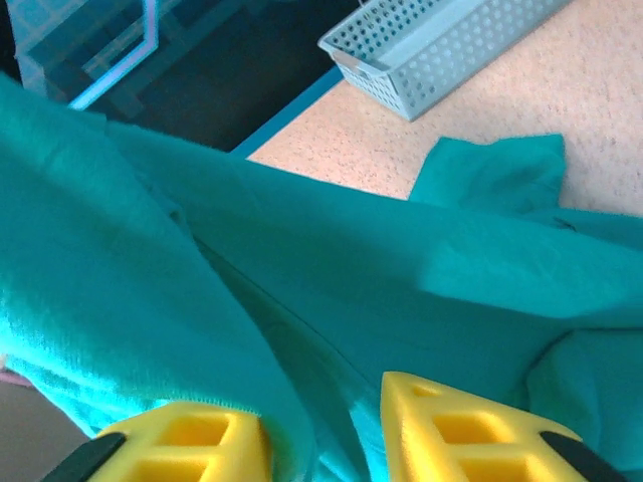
[request] Report the depth value at the spot at [563, 31].
[reply] Around 18.6in
[request] The spot at [258, 150] is further than the spot at [480, 98] by how much?
[reply] Around 7.7in
[request] Could you check if the spot at [533, 86] is closer to the camera than 40in? Answer yes or no.
[reply] Yes
[request] please estimate depth for the basket at [442, 45]
[reply] Around 18.1in
[request] Guess how far the spot at [41, 448] is from the lens.
[reply] Around 19.6in
[request] Say the depth of the spot at [503, 423].
[reply] Around 2.6in
[request] How far does the spot at [435, 398] lie from the point of view of this shot?
[reply] Around 3.0in
